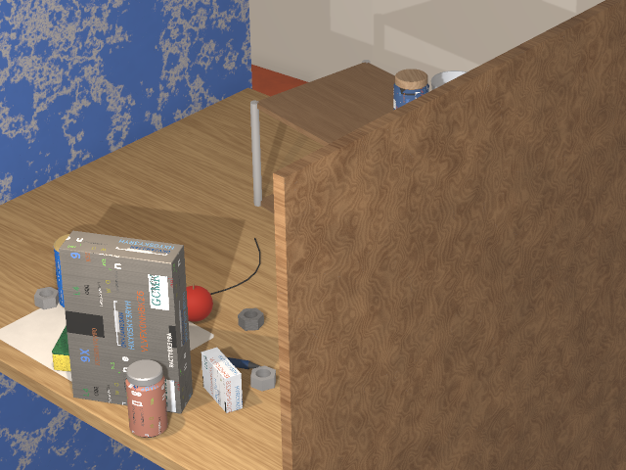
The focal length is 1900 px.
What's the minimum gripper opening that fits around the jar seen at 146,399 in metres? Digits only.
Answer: 0.06
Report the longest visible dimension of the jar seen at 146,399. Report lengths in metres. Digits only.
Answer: 0.12
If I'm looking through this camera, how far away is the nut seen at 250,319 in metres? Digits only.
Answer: 3.23
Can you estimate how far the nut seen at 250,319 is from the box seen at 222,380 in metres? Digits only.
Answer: 0.24
